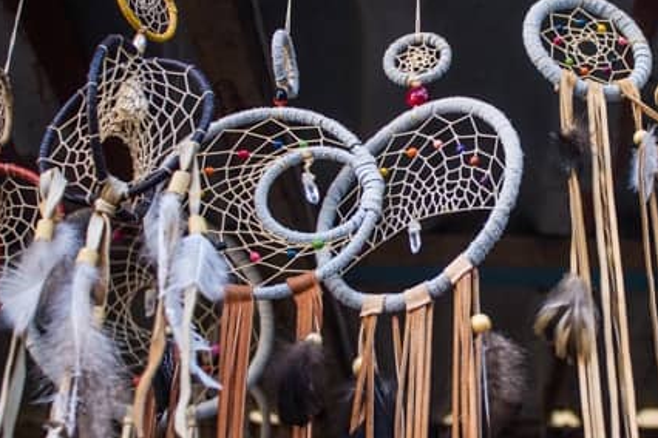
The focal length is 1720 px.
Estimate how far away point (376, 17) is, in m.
1.60
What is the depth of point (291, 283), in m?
1.17
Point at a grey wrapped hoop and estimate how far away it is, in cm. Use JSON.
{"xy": [481, 236], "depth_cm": 114.1}
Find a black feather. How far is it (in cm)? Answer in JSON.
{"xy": [295, 381], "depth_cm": 113.3}
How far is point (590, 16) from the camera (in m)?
1.24
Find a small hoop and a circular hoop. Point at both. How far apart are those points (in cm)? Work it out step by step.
Small hoop: at (145, 0), depth ≈ 118.5 cm
Circular hoop: at (439, 196), depth ≈ 120.3 cm
Difference across the image ≈ 24.3 cm
Depth difference = 120.3 − 118.5 = 1.8 cm
Straight-line distance = √(difference across the image² + depth difference²) = √(24.3² + 1.8²) = 24.4 cm
